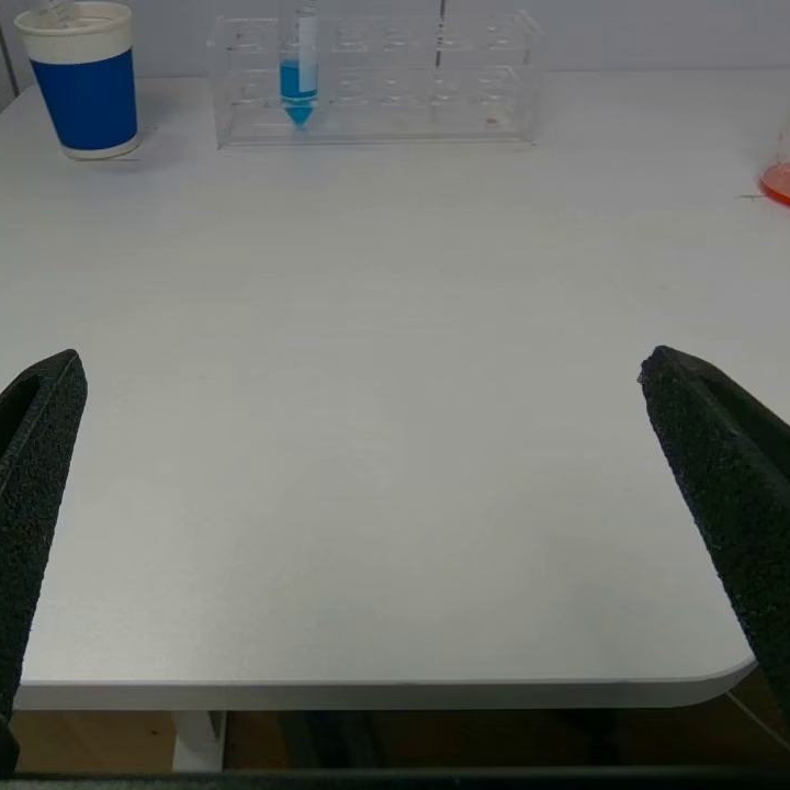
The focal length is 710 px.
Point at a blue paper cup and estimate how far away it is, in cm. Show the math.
Position in the image: (79, 51)
Endpoints: (39, 83), (133, 77)
Span in pixels = sqrt((133 - 39)^2 + (83 - 77)^2) = 94 px
Actual span ≈ 6.4 cm
Distance = focal length * actual span / span in pixels = 710 * 6.4 / 94 = 48.3 cm
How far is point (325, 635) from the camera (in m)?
0.23
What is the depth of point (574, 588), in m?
0.24
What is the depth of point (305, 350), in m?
0.35
